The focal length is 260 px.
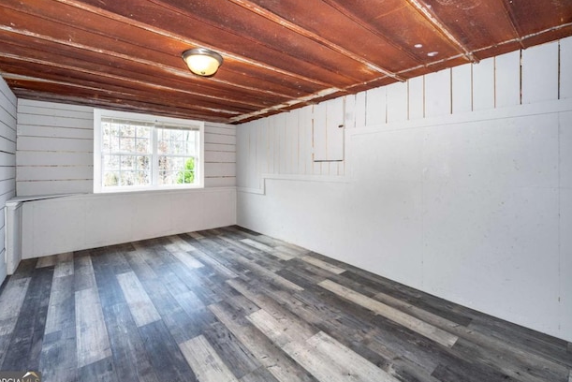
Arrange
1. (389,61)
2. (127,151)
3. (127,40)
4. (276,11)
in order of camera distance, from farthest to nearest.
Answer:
(127,151) > (389,61) > (127,40) > (276,11)

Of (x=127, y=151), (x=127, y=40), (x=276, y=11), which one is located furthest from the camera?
(x=127, y=151)

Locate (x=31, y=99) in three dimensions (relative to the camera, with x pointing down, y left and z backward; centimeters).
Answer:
(-132, 368, -370)

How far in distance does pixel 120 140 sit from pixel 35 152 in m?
1.14

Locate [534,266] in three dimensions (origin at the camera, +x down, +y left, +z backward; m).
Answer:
(0.62, -2.05, -2.21)

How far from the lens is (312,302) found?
102 inches

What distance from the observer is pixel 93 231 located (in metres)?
4.26

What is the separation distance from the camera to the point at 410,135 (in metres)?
2.92

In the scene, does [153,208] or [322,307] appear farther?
[153,208]

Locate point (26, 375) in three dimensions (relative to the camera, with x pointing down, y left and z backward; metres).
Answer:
(1.18, 1.66, -1.64)

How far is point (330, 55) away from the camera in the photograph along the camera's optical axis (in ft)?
7.62

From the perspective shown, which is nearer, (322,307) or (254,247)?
(322,307)

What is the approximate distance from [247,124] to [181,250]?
2.87 metres

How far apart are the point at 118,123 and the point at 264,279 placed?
3762mm

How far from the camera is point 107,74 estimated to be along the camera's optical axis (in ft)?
8.88

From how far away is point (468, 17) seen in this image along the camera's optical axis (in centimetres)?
176

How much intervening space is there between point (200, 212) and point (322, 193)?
2.82 meters

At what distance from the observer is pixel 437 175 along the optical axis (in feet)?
8.99

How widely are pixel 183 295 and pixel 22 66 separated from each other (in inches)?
109

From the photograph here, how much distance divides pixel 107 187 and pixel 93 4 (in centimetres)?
366

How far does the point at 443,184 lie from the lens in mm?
2704

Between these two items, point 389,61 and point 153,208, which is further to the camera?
point 153,208

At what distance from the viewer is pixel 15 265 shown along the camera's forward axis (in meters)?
3.26
